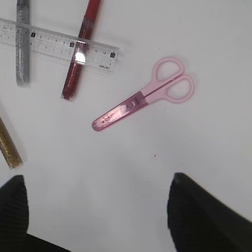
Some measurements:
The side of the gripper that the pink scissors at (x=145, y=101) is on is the right.
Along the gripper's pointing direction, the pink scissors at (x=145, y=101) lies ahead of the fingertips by 7.6 in.
